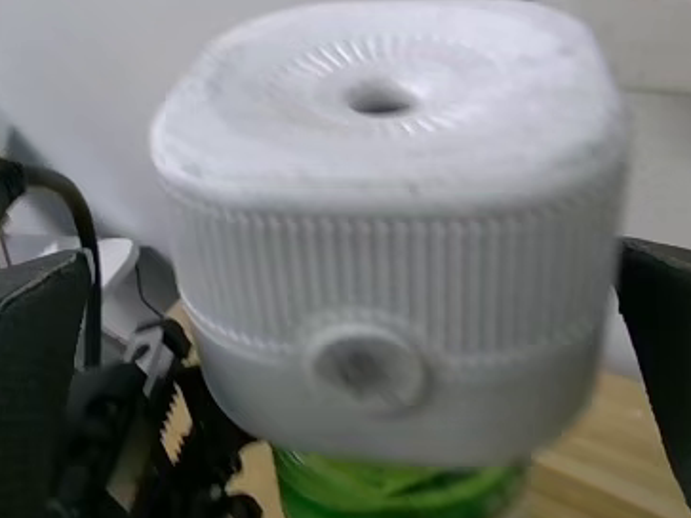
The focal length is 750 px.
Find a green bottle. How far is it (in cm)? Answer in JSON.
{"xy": [345, 507], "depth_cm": 11.2}
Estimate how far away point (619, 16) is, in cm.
18.1
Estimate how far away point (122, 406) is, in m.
0.147
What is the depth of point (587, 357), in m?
0.087
